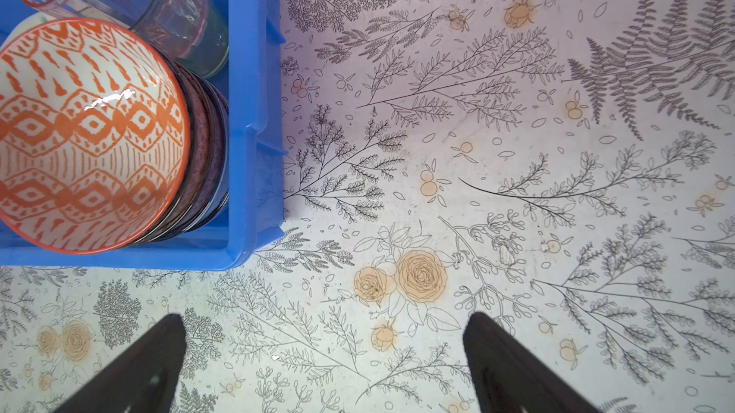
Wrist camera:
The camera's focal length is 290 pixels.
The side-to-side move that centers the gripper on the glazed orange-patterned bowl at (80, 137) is 16 cm left.
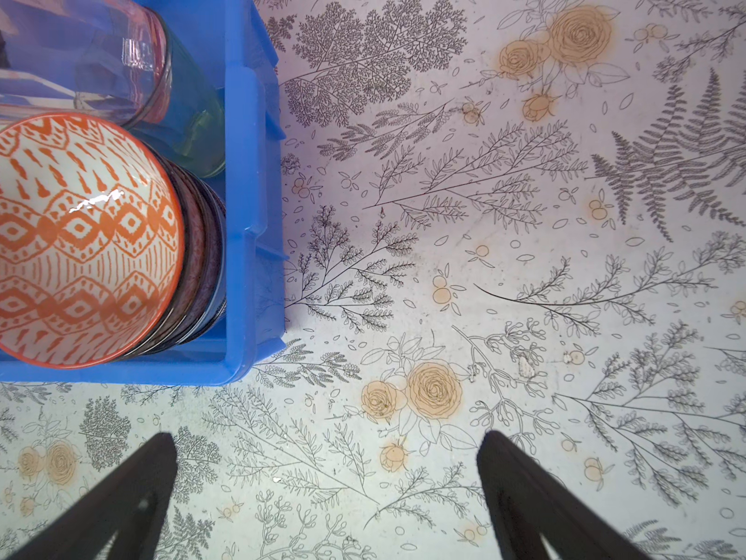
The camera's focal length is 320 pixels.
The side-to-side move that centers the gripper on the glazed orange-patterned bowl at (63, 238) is 16 cm left.
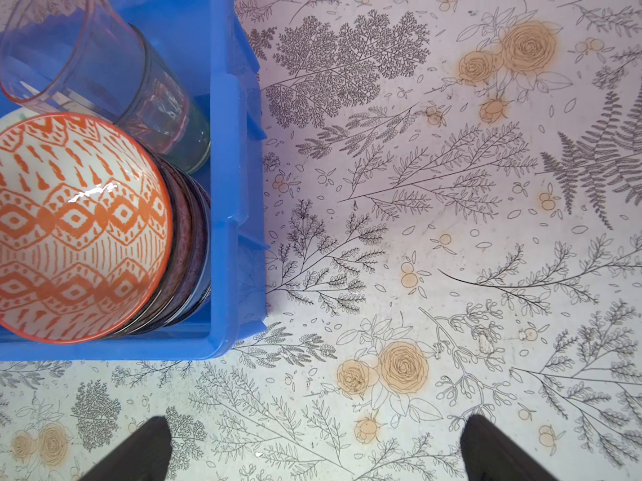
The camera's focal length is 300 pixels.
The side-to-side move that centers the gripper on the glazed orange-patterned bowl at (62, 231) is 17 cm left.
